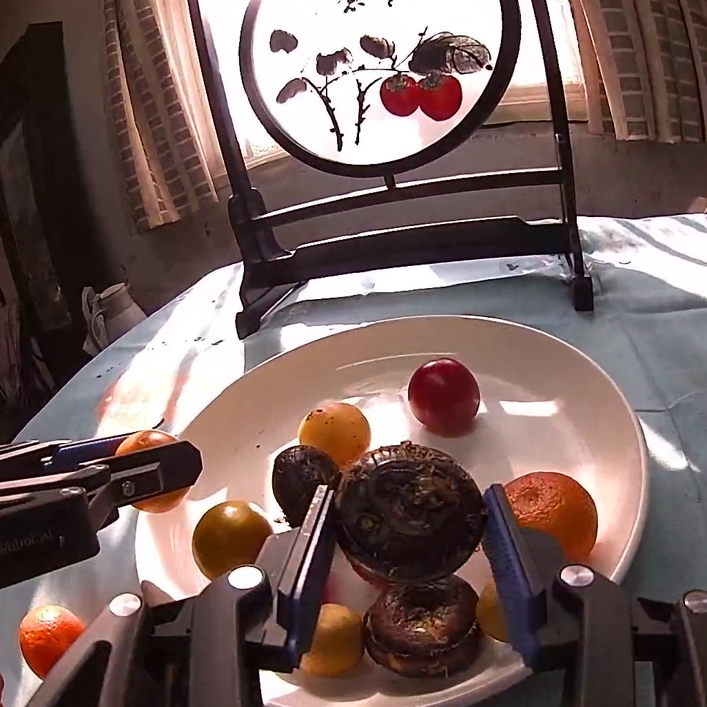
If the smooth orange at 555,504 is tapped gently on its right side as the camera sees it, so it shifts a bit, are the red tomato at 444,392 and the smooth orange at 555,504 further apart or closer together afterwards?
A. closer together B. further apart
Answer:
A
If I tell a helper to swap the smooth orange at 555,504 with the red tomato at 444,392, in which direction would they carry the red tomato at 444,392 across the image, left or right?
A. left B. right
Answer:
B
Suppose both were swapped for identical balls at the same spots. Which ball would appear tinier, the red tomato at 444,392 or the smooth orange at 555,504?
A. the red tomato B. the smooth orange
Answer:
A
